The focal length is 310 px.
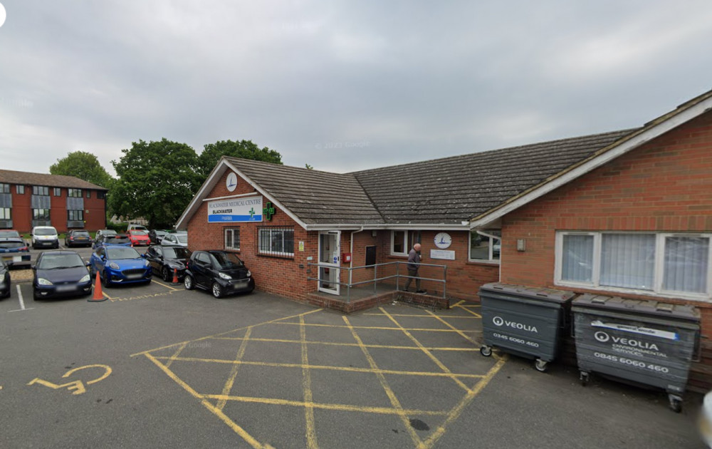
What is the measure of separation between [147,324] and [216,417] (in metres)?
4.80

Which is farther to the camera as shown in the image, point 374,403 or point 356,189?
point 356,189

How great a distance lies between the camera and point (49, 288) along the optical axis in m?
9.25

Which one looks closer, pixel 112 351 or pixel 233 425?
pixel 233 425

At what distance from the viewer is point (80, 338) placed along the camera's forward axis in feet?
21.6

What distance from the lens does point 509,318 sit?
18.3 ft

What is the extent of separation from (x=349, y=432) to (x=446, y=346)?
131 inches

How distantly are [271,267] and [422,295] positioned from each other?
5211mm

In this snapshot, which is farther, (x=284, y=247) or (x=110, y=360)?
(x=284, y=247)

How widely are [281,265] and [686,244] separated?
9.67 m

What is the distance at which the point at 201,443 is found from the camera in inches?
138

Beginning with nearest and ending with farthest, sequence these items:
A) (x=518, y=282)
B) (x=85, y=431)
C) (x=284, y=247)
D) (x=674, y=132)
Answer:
(x=85, y=431), (x=674, y=132), (x=518, y=282), (x=284, y=247)

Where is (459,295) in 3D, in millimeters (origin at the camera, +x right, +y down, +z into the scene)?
(3425, 2342, 10398)

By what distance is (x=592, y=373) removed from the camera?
5.12 m

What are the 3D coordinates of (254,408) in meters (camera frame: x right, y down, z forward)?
(-1.36, 2.46, 4.21)

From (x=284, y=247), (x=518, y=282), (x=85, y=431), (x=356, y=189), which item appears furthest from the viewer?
(x=356, y=189)

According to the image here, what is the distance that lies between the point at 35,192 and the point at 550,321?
55681 millimetres

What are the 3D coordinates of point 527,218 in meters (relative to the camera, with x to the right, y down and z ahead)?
(3.57, -0.13, 6.55)

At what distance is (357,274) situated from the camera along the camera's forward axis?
11523mm

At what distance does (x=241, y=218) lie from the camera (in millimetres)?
12320

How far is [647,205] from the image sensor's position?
211 inches

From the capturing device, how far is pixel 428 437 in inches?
146

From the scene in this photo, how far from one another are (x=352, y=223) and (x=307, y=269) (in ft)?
7.18
